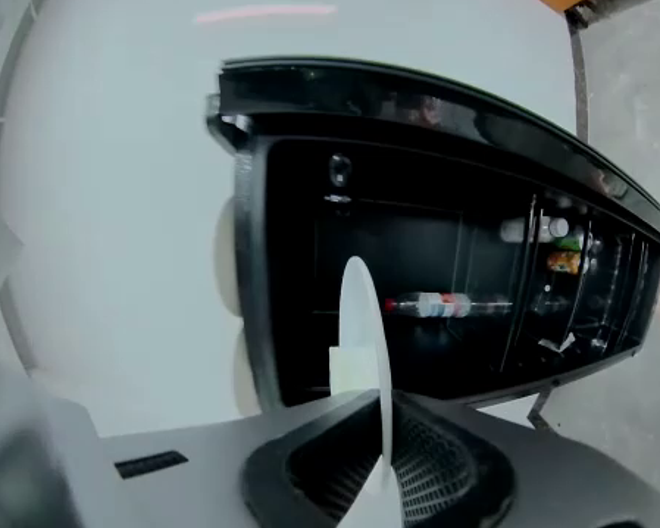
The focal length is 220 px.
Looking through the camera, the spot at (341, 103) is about 15.9 centimeters away.
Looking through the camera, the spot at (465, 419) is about 5.8 centimeters away.
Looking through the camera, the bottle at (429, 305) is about 47.3 centimeters away.
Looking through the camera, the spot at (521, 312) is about 28.3 centimeters away.
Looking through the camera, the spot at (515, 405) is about 55.8 centimeters away.
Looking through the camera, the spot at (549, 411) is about 50.4 centimeters away.
